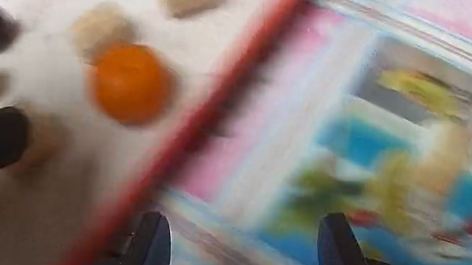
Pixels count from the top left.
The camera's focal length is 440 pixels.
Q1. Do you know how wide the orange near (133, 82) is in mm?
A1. 32

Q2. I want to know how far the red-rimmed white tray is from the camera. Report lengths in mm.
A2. 170

